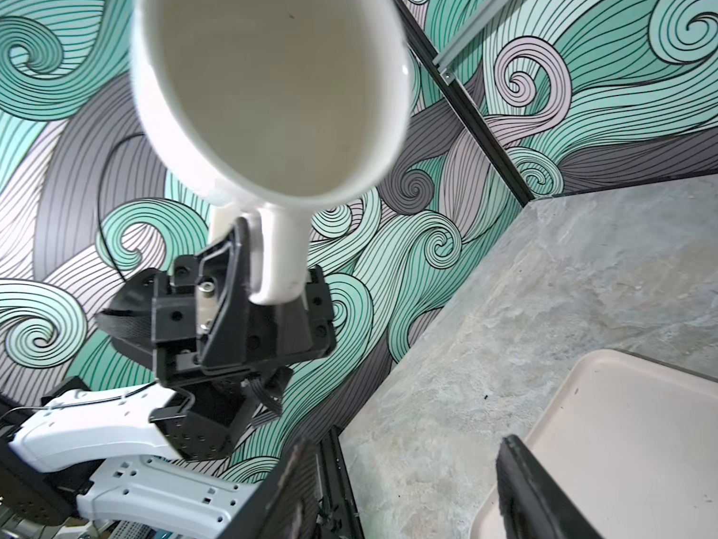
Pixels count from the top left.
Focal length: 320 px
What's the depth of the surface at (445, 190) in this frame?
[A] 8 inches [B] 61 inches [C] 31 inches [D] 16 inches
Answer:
[C] 31 inches
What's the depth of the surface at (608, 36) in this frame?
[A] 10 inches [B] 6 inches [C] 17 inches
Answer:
[C] 17 inches
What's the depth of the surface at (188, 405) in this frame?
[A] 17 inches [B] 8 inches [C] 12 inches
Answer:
[C] 12 inches
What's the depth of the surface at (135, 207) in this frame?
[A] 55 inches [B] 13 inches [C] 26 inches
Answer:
[C] 26 inches
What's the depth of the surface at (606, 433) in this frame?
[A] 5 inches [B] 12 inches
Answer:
[B] 12 inches
